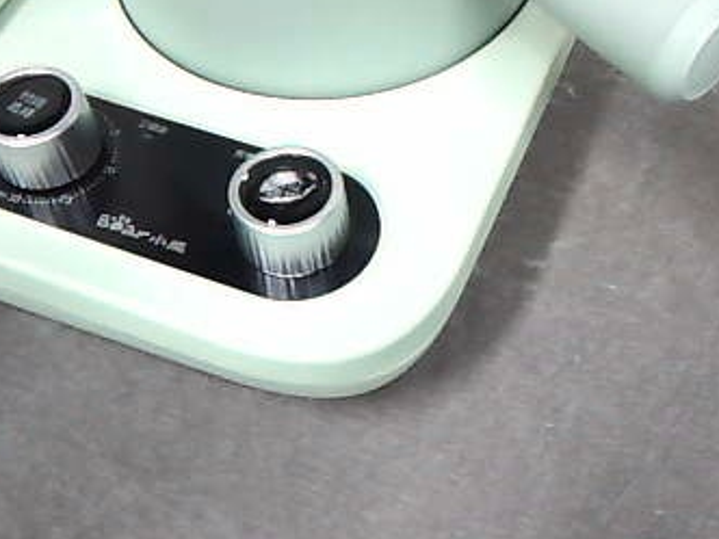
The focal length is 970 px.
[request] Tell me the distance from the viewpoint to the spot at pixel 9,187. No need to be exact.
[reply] Around 12 inches.
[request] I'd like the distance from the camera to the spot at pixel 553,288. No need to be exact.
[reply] Around 13 inches.
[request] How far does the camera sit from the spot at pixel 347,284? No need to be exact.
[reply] Around 11 inches.
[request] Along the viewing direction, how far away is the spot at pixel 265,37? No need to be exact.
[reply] Around 12 inches.
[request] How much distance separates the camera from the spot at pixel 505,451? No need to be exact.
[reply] Around 12 inches.
